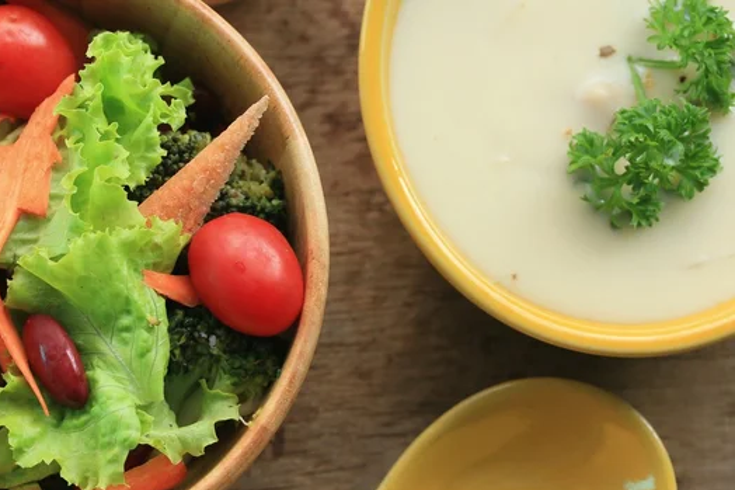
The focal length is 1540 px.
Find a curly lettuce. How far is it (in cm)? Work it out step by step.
Pixel: (108, 361)
Endpoints: (94, 487), (114, 229)
Size in pixels = sqrt((114 - 94)^2 + (487 - 229)^2) = 259 px
Physical size: about 5.5 cm
Depth = focal length * physical size / size in pixels = 1540 * 5.5 / 259 = 32.7 cm
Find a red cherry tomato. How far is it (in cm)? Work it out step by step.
Pixel: (247, 274)
Endpoints: (206, 223), (288, 327)
Size in pixels = sqrt((288 - 206)^2 + (327 - 223)^2) = 132 px
Physical size: about 2.9 cm
Depth = focal length * physical size / size in pixels = 1540 * 2.9 / 132 = 33.8 cm
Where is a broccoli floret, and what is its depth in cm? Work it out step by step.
Pixel: (237, 188)
Endpoints: (163, 160), (285, 202)
Size in pixels = sqrt((285 - 163)^2 + (202 - 160)^2) = 129 px
Physical size: about 2.9 cm
Depth = focal length * physical size / size in pixels = 1540 * 2.9 / 129 = 34.6 cm
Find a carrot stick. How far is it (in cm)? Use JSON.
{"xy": [17, 181], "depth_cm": 33.2}
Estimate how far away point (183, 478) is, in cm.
34.4
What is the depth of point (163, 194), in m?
0.338
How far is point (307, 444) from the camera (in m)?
0.393
